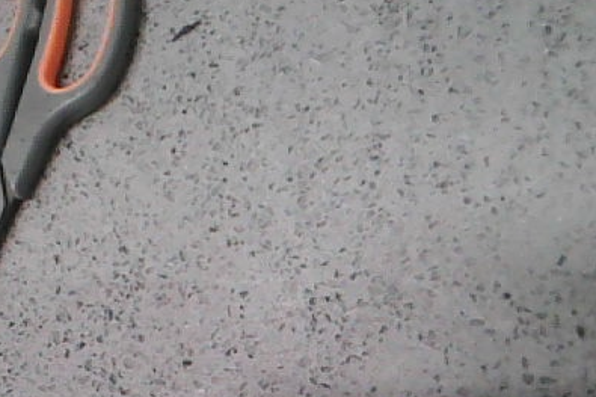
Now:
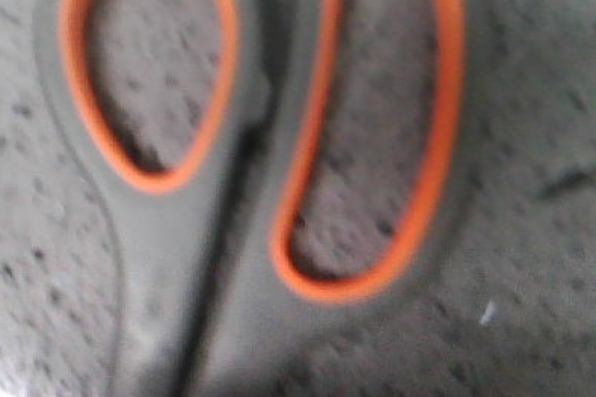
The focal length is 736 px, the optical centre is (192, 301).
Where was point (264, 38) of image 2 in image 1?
out of view
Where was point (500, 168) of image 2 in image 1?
[153, 32]
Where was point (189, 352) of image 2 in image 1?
[5, 131]
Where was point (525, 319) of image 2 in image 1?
[168, 94]
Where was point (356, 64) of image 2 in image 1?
[88, 4]
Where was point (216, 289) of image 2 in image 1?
[18, 102]
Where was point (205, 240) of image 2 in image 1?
[9, 79]
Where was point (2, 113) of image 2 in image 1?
out of view
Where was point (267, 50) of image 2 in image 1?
[40, 1]
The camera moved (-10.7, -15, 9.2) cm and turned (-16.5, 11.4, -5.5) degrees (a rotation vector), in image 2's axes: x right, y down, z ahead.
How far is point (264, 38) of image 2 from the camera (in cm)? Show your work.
Match in image 1: out of view, so can't triangulate
Depth by eye ~ 13.0 cm
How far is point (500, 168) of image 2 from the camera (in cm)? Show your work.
Match in image 1: (153, 32)
Lens distortion: small
Without the rotation = (153, 32) rotated by (16.5, -11.4, 5.5) degrees = (25, -270)
Parallax in x = 25 - 500 = -475 px
Pixels from centre = 25 - 192 = -167 px
Depth = (focal length * move right - pixels from centre * move ahead) / parallax = (736 * (-10.7) - (-167) * 9.2) / (-475) = (-7875.2 - (-1536.4)) / (-475) = -6338.8 / (-475) = 13.3 cm
